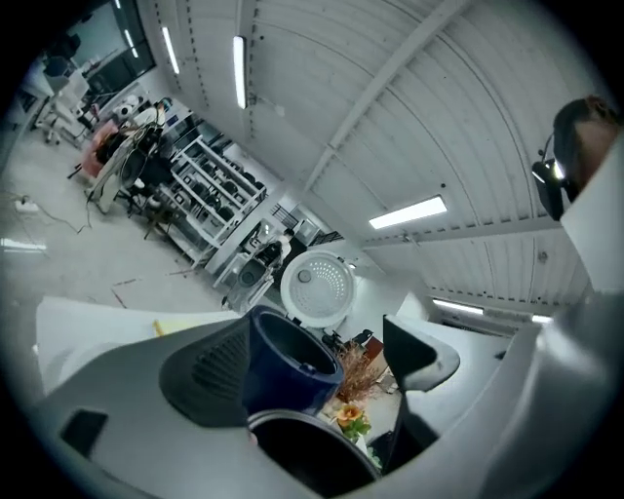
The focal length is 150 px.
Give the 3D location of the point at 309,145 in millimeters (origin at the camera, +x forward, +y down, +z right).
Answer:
(2222, -1774, -99)

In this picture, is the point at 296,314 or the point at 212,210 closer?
the point at 296,314

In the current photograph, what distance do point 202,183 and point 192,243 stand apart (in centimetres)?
119.3

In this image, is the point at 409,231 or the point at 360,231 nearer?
the point at 409,231

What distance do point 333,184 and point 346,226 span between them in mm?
1234

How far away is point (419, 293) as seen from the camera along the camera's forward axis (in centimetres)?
332.9

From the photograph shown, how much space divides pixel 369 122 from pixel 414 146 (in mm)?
596

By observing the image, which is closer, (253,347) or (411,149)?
(253,347)

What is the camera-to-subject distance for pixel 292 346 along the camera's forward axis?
1.298 ft

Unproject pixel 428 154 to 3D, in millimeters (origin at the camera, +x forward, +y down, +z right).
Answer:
(1217, -1044, 1247)

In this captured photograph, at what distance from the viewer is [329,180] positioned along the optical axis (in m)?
2.72

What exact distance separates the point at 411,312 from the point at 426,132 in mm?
3843

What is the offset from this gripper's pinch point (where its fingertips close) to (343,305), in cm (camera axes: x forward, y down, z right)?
(39.0, 14.9, 9.3)

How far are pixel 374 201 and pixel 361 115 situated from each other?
56.05 inches

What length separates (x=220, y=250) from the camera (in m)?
2.65

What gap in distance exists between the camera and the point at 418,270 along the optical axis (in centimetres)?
303.1

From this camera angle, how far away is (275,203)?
309.2cm

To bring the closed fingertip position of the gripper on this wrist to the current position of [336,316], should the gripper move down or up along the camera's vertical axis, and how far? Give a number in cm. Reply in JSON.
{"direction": "down", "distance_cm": 18.2}

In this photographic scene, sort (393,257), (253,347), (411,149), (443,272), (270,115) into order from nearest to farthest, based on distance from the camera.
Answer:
(253,347) < (411,149) < (270,115) < (443,272) < (393,257)

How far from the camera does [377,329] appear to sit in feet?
10.53

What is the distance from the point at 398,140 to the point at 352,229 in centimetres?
248.4

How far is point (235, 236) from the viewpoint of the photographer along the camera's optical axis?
277.4 cm

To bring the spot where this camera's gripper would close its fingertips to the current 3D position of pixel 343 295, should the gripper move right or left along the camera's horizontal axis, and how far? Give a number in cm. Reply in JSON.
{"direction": "right", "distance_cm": 9.4}

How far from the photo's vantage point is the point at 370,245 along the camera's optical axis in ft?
11.11

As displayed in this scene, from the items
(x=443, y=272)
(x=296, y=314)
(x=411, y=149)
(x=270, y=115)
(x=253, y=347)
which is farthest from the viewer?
(x=443, y=272)

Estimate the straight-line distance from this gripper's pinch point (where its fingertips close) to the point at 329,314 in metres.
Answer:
0.41

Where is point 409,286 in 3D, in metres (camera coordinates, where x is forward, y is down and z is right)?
(3.232, 0.925, 2.345)
